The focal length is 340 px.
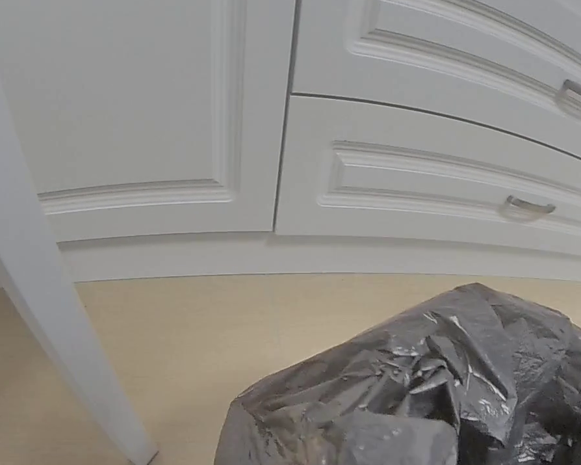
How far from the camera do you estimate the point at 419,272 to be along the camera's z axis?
0.577 m

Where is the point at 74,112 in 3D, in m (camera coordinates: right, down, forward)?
(-0.220, -0.141, 0.323)

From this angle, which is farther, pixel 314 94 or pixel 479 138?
pixel 479 138

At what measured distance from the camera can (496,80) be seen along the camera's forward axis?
380 millimetres

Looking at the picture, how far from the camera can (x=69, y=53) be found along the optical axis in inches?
11.37

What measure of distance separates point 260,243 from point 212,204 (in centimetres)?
9.6

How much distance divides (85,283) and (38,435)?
0.820 feet

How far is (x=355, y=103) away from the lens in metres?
0.381

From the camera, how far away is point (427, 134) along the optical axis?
0.416m

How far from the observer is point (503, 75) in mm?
377

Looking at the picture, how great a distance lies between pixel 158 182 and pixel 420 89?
31.6 centimetres

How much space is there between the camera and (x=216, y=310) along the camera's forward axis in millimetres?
450

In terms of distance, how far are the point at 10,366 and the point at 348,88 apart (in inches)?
20.81

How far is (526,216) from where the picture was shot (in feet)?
1.702

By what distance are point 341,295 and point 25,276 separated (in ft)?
1.446

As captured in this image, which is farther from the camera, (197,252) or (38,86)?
(197,252)

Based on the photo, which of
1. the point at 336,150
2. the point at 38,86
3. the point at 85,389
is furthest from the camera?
the point at 336,150

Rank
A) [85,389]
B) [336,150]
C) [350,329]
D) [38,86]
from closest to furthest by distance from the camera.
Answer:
[85,389], [38,86], [336,150], [350,329]

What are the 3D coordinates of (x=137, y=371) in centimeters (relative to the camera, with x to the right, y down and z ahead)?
(-18.4, 15.9, 35.2)

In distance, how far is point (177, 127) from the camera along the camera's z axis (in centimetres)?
36.0

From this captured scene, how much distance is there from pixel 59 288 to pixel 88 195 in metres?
0.290

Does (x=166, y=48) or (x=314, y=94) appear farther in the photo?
(x=314, y=94)

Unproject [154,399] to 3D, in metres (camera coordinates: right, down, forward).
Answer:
(-0.153, 0.182, 0.326)
